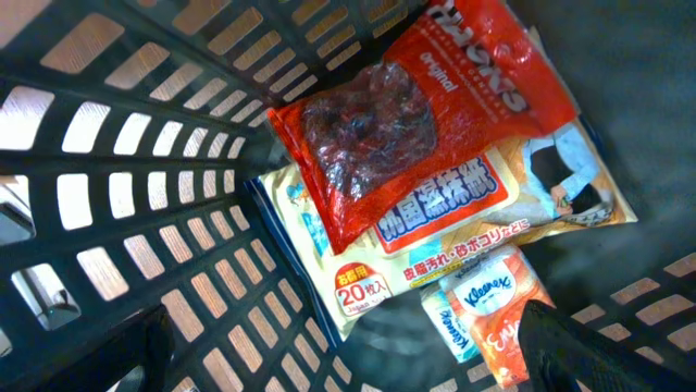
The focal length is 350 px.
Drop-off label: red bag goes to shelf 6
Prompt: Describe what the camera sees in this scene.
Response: The camera looks down into a dark plastic basket with slotted walls. Inside are a red bag of Hacks Original, a cream-coloured pack with Japanese writing, and small Kleenex packs. A wood-toned surface shows through some of the slots.

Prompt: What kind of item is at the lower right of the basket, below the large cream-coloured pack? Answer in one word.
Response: Tissues

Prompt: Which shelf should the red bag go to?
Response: Shelf 6

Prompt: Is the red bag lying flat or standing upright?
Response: The red bag is lying flat on top of another pack.

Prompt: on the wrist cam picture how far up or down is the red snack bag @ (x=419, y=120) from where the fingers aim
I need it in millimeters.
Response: 22 up

